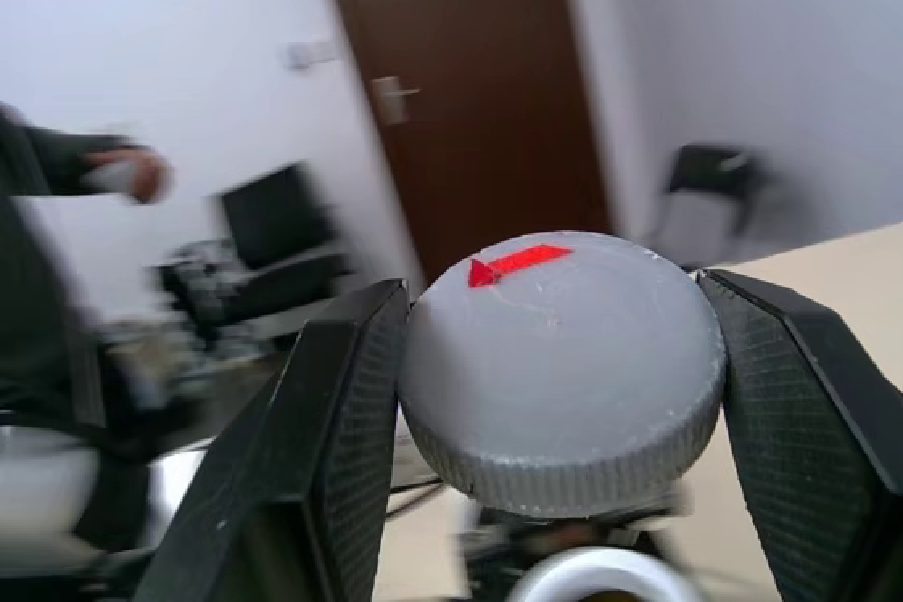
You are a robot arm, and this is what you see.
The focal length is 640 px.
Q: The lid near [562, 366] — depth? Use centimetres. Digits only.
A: 8.8
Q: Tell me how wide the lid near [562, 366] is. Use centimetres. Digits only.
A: 4.5
